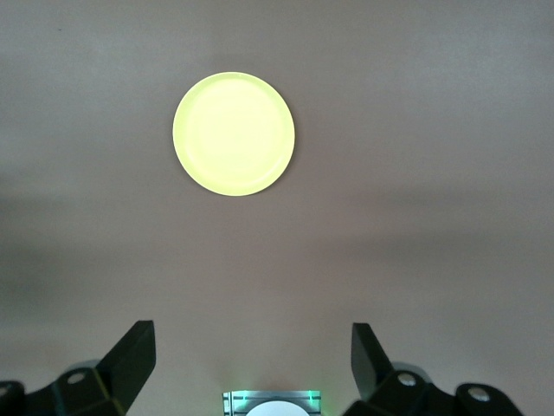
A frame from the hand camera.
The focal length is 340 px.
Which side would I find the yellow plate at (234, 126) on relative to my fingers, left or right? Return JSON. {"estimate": "left"}
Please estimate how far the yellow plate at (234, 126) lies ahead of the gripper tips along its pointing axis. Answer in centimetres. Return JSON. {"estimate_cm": 37.3}
